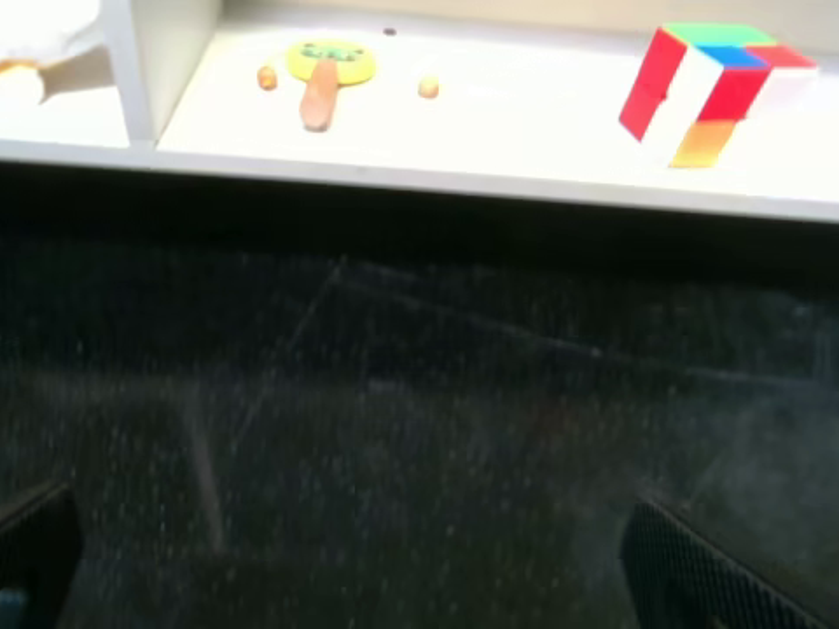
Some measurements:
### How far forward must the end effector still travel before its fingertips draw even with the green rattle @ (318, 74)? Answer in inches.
I'd say 9.9 in.

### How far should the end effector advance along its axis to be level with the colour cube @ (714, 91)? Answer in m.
Roughly 0.192 m ahead of the tips.

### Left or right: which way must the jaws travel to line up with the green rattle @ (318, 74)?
I'd say left.

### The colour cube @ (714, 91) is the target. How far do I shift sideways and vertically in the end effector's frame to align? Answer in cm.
Go 15.2 cm right and 4.5 cm up.

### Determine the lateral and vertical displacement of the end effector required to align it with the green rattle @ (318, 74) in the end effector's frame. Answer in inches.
You'd move 0.9 in left and 1.8 in up.

